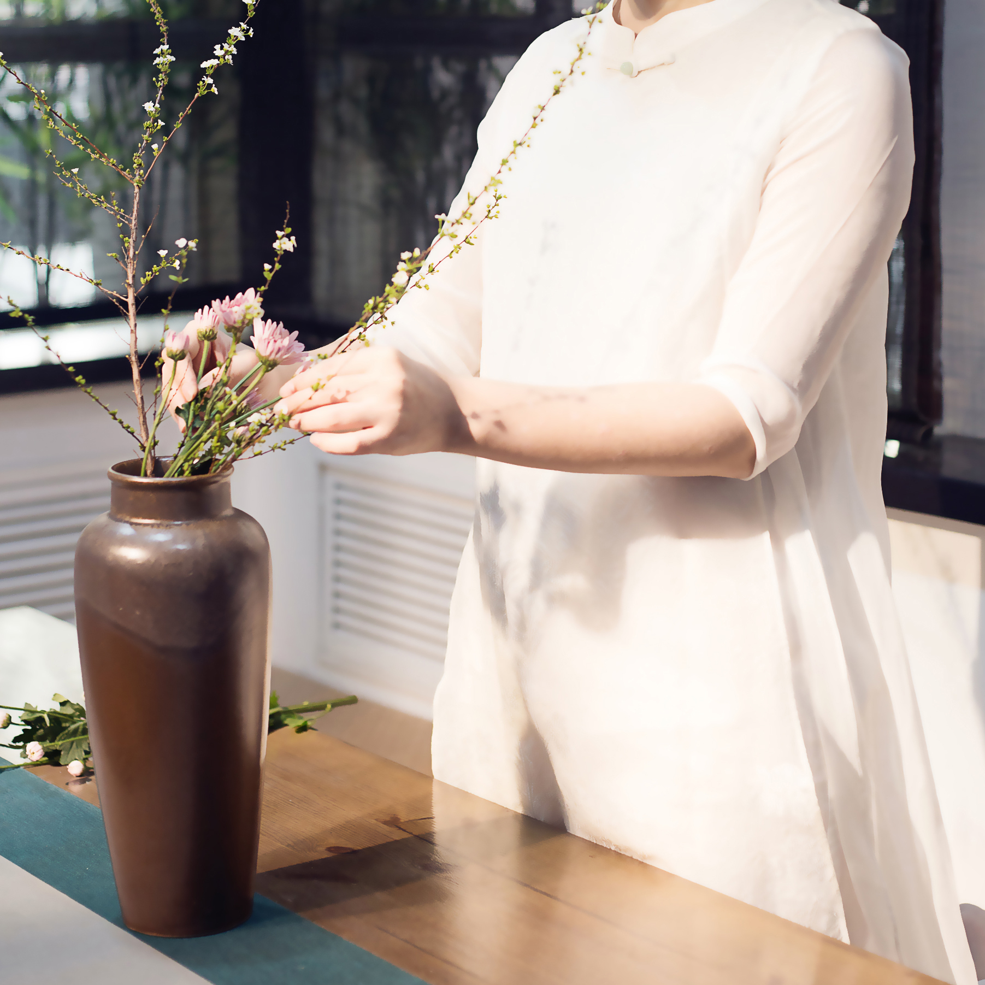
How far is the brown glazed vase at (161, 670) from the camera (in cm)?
190.8
